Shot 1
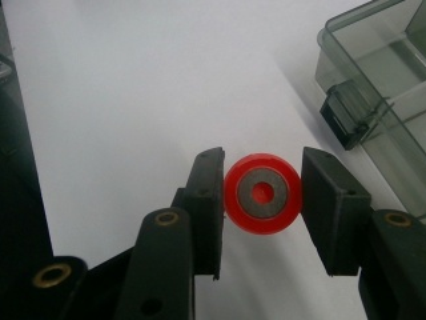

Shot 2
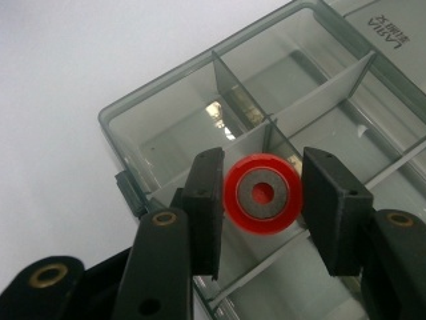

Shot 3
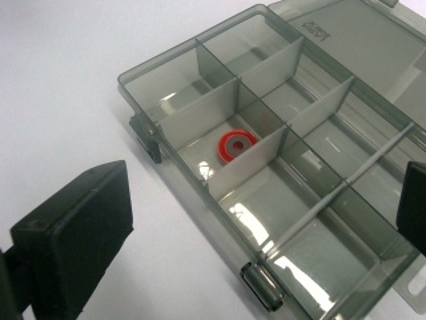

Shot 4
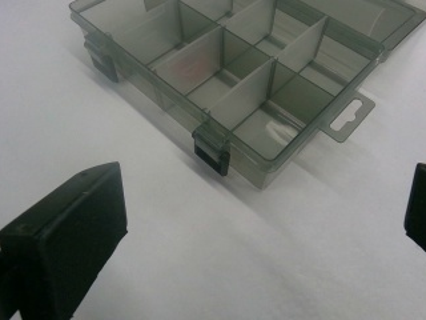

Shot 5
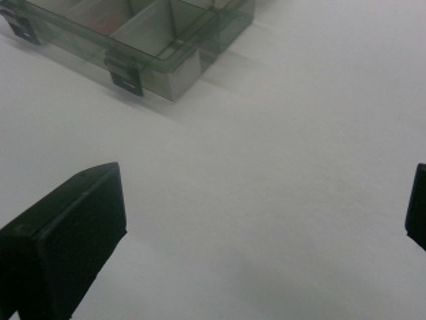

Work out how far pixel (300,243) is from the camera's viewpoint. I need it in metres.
0.163m.
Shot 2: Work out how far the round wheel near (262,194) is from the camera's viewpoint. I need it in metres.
0.089m.
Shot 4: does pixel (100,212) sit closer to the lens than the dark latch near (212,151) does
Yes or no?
Yes.
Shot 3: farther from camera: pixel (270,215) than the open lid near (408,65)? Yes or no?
No.
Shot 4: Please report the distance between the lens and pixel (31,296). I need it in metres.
0.062m.
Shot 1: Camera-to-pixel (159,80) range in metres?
0.185m.
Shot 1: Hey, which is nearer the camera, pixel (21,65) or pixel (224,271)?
Pixel (224,271).
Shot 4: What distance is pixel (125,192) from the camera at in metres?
0.190m.
